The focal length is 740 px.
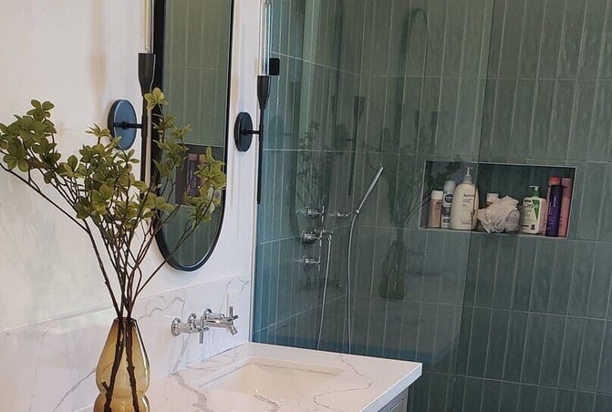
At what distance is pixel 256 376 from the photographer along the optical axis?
2078 millimetres

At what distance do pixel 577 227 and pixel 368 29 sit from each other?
3.79ft

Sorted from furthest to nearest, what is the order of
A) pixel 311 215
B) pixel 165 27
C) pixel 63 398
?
pixel 311 215, pixel 165 27, pixel 63 398

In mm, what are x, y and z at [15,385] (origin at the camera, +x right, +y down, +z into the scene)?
(-556, 343, 1388)

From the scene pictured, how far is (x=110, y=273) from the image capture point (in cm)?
168

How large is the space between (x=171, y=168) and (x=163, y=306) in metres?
0.52

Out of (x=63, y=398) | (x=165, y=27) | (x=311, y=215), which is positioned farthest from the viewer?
(x=311, y=215)

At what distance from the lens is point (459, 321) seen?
9.57ft

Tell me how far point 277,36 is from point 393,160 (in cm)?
66

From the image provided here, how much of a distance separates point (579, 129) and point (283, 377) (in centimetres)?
165

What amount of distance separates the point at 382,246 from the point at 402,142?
391mm

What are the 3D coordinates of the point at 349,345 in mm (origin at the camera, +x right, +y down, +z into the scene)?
(160, 516, 2725)

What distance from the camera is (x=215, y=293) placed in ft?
7.07

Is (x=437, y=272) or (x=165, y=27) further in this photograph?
(x=437, y=272)

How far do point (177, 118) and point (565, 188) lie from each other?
1781 millimetres

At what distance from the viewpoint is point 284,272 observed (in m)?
2.54

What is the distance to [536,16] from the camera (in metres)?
2.95

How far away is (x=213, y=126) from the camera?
6.86 feet

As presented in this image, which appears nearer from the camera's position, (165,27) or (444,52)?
(165,27)

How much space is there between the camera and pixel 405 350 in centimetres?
279

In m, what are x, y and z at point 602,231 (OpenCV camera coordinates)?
(1.17, 0.10, 2.96)

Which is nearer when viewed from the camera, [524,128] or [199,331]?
[199,331]

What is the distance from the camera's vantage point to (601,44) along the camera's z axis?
2.90 metres
